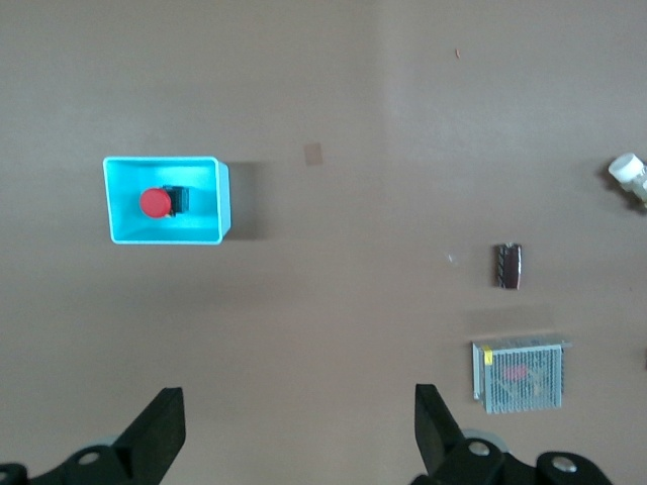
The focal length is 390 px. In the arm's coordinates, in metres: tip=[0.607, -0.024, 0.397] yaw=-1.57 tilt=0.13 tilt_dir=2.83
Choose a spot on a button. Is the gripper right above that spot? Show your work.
Button: pixel (155, 204)
Spot straight below the gripper: (330, 231)
Offset right in the picture ≈ -0.212 m
Offset up in the picture ≈ 0.051 m
Picture right, in the arm's axes = (cos(yaw), sin(yaw)) = (cos(-1.57), sin(-1.57)) = (0.001, -1.000)
Picture up, in the arm's axes = (-sin(yaw), cos(yaw)) = (1.000, 0.001)
Move = offset right × picture right + offset up × picture up = -0.212 × (0.001, -1.000) + 0.051 × (1.000, 0.001) = (0.051, 0.212) m
New position = tip + move = (0.607, -0.024) + (0.051, 0.212) = (0.658, 0.188) m
Distance to move = √(0.051² + 0.212²) = 0.218 m
Lined up (within 0.02 m)? 0.218 ≥ 0.02, so no
